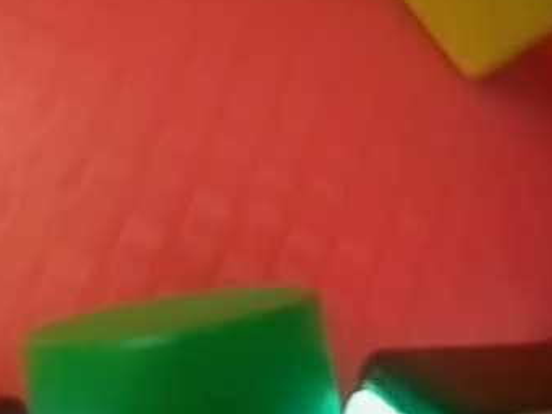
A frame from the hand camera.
the red tray at (31,139) range from camera (millimetres)	85
distance from camera to point (18,31) (millimetres)	87
point (436,322) range from camera (millimetres)	98
point (536,139) observed depth (millimetres)	110
